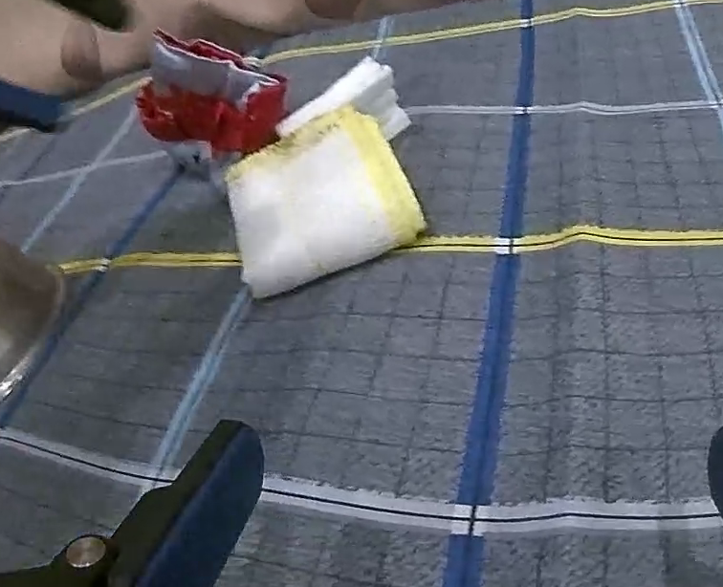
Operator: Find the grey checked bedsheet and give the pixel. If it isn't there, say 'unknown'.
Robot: <681, 331>
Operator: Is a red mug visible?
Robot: Nope.
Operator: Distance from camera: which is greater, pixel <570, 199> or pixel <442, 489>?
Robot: Pixel <570, 199>.
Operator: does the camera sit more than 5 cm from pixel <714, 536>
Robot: Yep.
